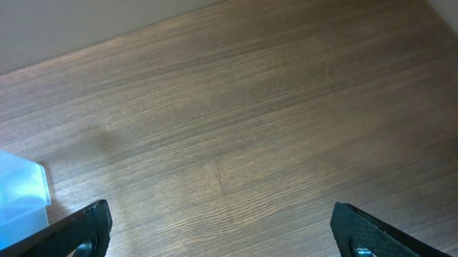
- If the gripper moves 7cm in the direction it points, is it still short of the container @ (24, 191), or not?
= yes
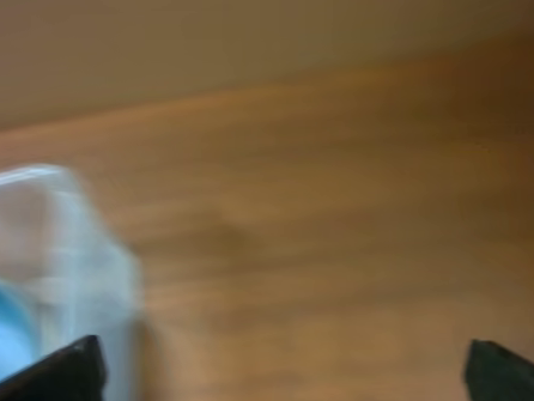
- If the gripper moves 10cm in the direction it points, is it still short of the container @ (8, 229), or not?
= yes
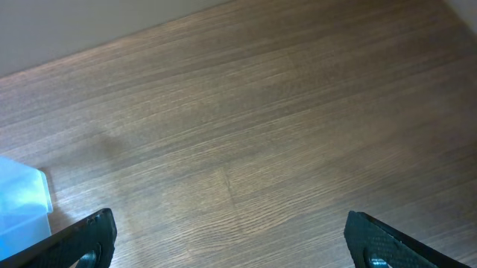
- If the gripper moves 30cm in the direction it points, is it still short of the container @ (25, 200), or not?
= no
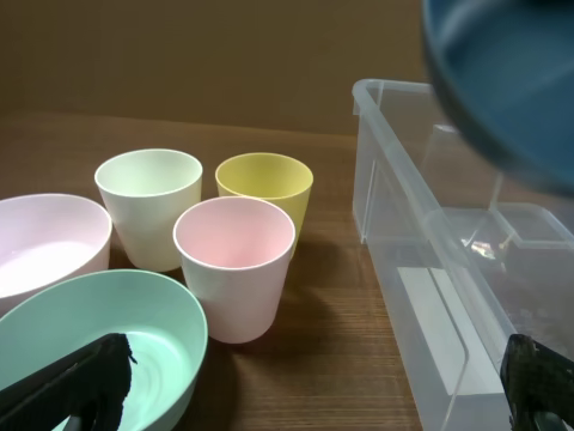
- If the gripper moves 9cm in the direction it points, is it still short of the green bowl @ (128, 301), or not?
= yes
